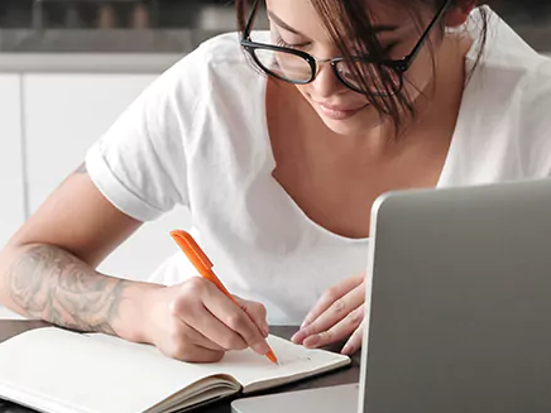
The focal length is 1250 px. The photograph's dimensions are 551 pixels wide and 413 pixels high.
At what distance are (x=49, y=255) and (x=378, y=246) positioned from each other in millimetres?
650

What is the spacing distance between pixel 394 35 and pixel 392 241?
1.43ft

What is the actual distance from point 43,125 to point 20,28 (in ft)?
0.53

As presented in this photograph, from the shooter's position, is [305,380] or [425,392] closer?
[425,392]

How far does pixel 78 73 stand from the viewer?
6.67 ft

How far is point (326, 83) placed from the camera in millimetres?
1162

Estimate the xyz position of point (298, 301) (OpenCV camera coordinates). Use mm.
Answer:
(26, 107, 1408)

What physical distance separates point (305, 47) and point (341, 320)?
258 mm

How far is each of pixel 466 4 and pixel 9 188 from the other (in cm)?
104

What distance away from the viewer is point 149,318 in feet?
3.72

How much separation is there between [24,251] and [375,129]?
422 mm

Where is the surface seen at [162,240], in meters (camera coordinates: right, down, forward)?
(-0.19, 0.06, 2.11)

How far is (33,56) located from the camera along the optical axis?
6.64 ft

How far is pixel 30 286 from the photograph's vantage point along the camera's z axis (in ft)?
4.20

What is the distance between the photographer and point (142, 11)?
7.32 ft

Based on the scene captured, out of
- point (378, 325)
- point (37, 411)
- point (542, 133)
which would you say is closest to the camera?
point (378, 325)

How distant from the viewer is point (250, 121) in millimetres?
1411

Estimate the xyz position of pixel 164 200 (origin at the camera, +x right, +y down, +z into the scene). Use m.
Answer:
(-0.13, -0.01, 1.44)

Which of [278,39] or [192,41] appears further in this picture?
[192,41]

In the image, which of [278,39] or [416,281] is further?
[278,39]

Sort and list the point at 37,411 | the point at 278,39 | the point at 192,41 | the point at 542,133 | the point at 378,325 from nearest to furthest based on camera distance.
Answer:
the point at 378,325 → the point at 37,411 → the point at 278,39 → the point at 542,133 → the point at 192,41

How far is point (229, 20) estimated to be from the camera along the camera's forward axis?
2.13 m

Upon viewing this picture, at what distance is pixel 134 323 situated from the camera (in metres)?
1.16
